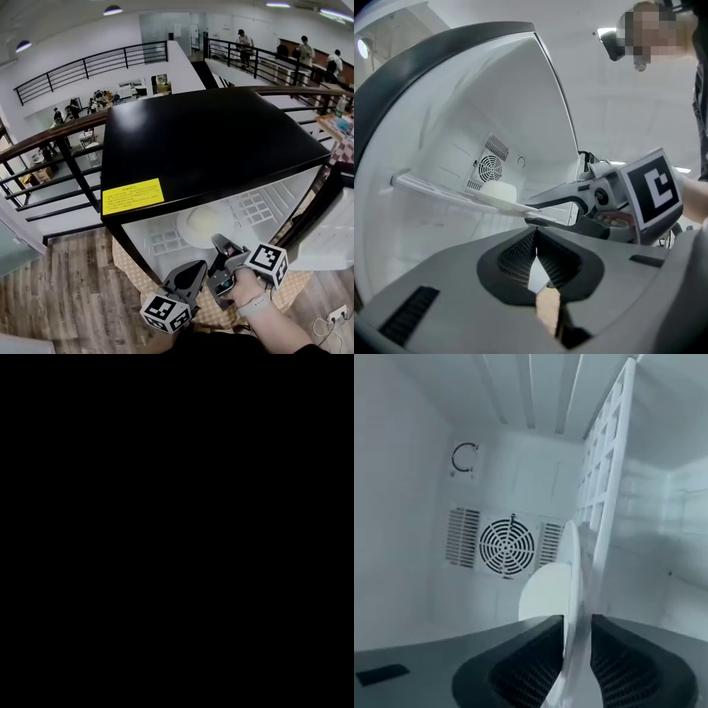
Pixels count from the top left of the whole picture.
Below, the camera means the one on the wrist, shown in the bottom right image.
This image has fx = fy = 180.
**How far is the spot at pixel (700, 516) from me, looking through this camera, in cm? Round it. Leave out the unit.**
17

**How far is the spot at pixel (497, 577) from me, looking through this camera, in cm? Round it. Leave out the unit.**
28

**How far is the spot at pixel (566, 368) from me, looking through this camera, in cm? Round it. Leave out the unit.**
12

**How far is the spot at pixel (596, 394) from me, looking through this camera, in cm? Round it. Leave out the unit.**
14

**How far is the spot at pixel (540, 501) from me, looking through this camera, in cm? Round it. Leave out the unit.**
26

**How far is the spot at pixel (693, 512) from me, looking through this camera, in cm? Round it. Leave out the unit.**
19

